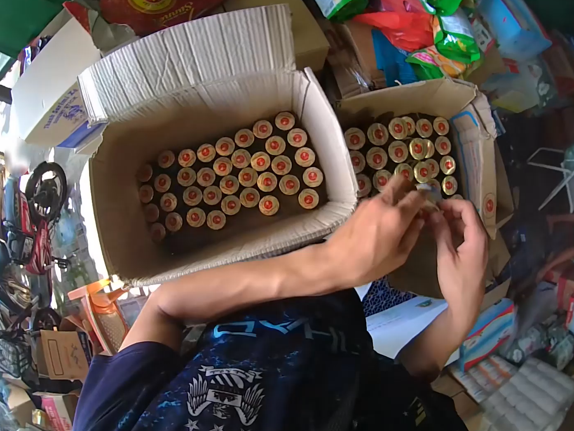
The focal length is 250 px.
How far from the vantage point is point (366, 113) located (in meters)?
0.51

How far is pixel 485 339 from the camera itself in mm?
1136

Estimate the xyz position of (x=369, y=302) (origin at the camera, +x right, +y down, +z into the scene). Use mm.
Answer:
(510, 527, 1425)

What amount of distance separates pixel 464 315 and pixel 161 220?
642 millimetres

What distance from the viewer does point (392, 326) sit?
3.825 feet

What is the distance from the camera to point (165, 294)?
277 millimetres

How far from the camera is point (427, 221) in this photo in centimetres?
27.0

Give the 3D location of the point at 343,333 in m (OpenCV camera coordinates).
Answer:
(0.070, 0.143, 0.281)

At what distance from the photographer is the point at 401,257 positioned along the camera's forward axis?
0.813 ft

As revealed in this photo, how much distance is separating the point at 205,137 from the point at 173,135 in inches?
3.19

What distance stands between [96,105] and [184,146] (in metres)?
0.26

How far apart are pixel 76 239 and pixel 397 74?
2.31 m

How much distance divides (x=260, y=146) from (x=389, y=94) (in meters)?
0.33

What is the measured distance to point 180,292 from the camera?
27.1 cm

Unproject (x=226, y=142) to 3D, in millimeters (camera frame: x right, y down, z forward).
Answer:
(-150, -181, 604)

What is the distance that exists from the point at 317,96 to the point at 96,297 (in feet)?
4.82

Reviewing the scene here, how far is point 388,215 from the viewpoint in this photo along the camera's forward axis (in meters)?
0.23

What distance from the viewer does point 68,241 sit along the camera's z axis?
154.4 cm
